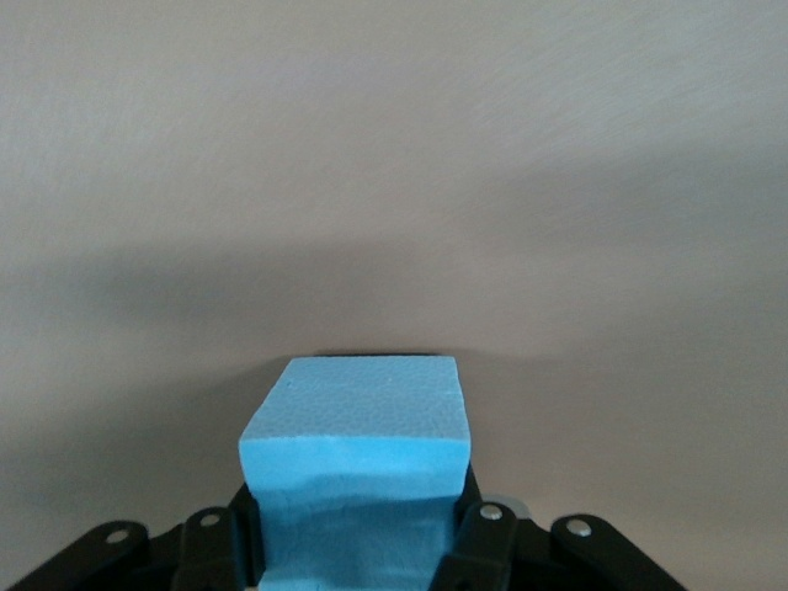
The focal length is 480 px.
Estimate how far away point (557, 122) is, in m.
0.16
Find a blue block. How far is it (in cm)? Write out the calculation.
Location: (353, 446)
Opposite edges: (244, 473), (464, 473)
Size in pixels = 464 - 244 = 220 px
Real size ~ 5.7 cm
Depth = focal length * real size / size in pixels = 480 * 5.7 / 220 = 12.4 cm
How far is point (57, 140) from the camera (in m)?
0.17
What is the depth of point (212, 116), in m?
0.17
